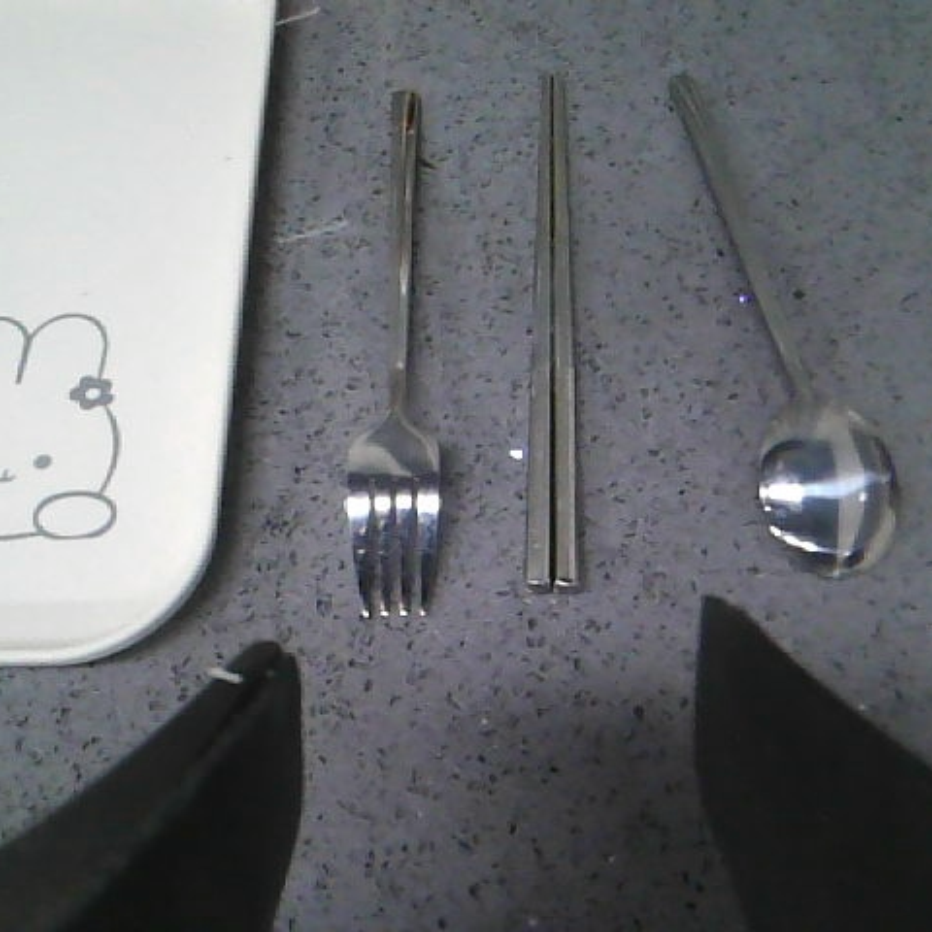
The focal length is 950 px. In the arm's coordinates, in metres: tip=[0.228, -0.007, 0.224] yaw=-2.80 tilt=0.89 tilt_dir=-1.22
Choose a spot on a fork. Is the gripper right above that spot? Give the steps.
Fork: pixel (395, 457)
Spot straight below the gripper: (519, 845)
Gap right in the picture ≈ -0.030 m
Gap up in the picture ≈ 0.094 m
Picture right, in the arm's axes = (cos(yaw), sin(yaw)) = (cos(-2.80), sin(-2.80)) = (-0.942, -0.335)
Picture up, in the arm's axes = (-sin(yaw), cos(yaw)) = (0.335, -0.942)
Move = gap right · picture right + gap up · picture up = -0.030 · (-0.942, -0.335) + 0.094 · (0.335, -0.942) = (0.060, -0.078) m
New position = tip + move = (0.228, -0.007) + (0.060, -0.078) = (0.288, -0.085) m
Distance to move = √(0.060² + (-0.078)²) = 0.098 m
Lined up (within 0.02 m)? 0.098 ≥ 0.02, so no
